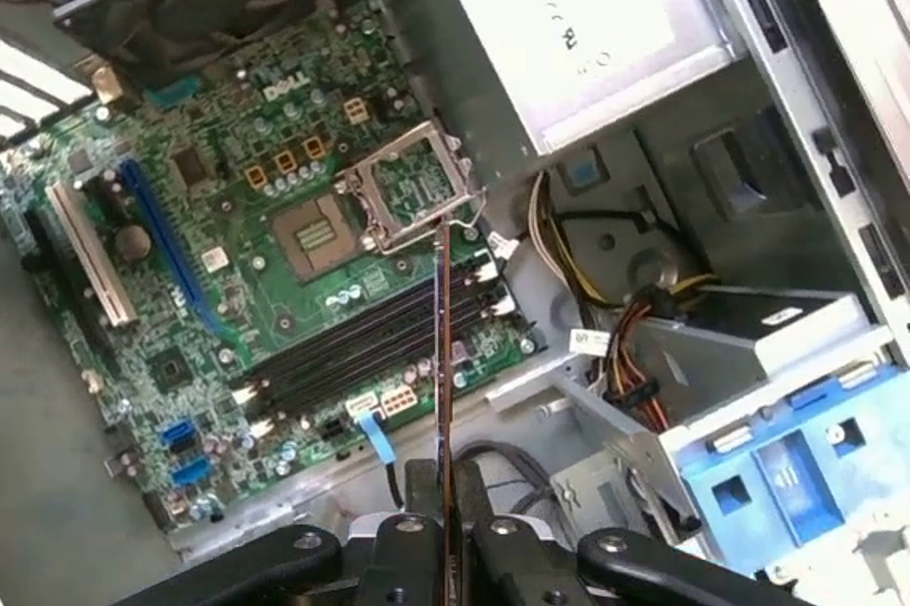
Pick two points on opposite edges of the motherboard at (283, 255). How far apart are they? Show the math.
Physical size ≈ 24.3 cm
Opposite edges: (70, 349), (462, 177)
Apparent size = √((462 - 70)² + (349 - 177)²) = 428 px
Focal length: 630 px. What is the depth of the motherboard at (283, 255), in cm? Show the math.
Depth = focal length × physical size / apparent size = 630 × 24.3 / 428 = 35.8 cm
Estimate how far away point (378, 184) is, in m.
0.36
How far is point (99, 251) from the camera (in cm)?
35.3
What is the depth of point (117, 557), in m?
0.32
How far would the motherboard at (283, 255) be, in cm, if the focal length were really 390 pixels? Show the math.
Depth = focal length × physical size / apparent size = 390 × 24.3 / 428 = 22.1 cm
